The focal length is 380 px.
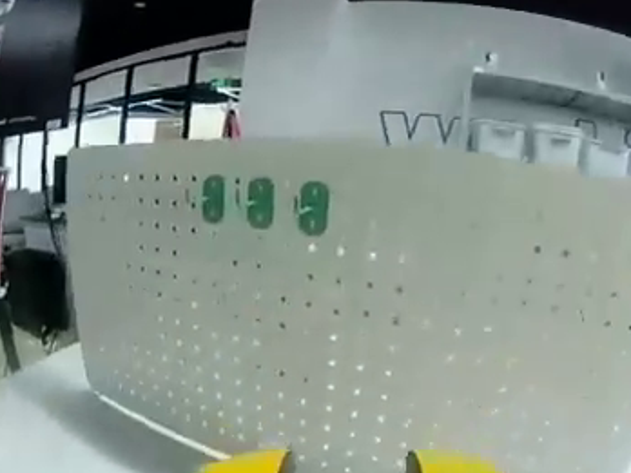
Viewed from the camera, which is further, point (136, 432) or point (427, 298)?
point (136, 432)

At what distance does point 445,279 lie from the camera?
289mm

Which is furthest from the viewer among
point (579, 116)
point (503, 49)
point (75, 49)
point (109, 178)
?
point (503, 49)

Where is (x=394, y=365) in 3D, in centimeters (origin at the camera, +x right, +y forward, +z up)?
(6.8, 31.3, -11.1)

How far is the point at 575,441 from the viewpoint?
0.844ft

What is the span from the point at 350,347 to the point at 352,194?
0.132m

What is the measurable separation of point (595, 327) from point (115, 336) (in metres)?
0.537

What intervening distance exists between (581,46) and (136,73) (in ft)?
15.401

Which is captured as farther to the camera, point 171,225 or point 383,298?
point 171,225

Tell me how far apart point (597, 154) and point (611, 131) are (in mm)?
735

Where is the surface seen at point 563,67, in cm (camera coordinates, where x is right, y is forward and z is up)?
(176.7, 219.4, 129.5)

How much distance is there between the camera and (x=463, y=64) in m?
2.479

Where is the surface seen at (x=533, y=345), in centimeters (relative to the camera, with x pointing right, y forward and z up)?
(17.7, 26.7, -8.6)

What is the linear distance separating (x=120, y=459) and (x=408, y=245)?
0.428 m

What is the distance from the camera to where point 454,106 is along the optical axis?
2549 mm

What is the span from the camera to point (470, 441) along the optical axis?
29.6 centimetres

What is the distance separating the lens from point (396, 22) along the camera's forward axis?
8.551 ft

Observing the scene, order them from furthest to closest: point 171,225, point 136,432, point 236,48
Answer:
point 236,48 > point 136,432 > point 171,225

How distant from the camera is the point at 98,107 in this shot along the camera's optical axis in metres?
4.488

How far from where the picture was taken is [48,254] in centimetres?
211.8

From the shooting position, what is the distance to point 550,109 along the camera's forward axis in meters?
2.224

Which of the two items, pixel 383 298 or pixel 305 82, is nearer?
pixel 383 298

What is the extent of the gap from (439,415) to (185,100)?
4302mm
